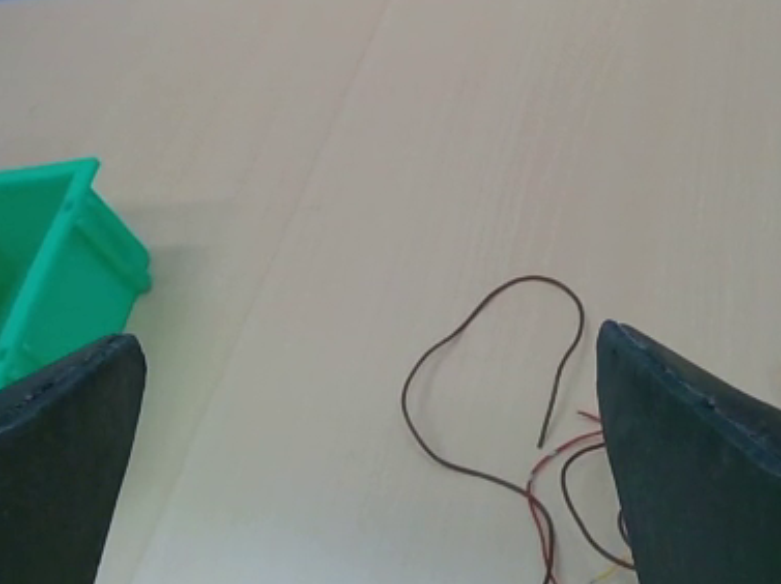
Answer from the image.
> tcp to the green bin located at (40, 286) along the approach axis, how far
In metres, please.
about 0.158 metres
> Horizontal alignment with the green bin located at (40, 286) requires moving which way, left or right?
left
